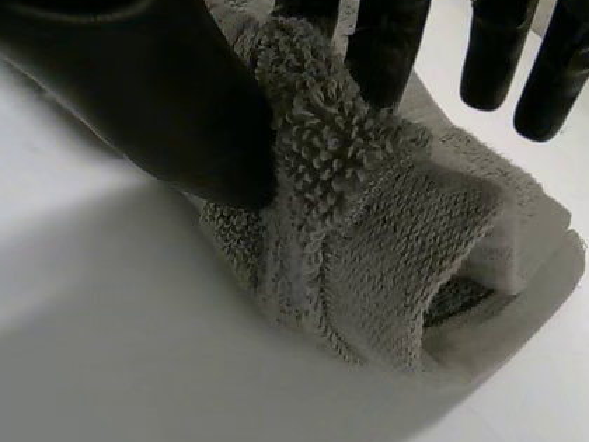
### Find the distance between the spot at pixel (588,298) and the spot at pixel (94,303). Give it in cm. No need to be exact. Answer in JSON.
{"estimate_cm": 25}

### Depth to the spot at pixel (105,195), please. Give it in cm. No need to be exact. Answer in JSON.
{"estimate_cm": 21}

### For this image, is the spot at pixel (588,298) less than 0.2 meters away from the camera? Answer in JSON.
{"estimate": false}

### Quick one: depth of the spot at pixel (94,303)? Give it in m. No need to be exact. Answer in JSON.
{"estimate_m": 0.18}

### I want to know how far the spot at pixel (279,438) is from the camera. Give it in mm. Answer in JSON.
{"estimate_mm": 177}

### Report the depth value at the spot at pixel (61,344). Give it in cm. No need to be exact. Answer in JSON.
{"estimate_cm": 17}

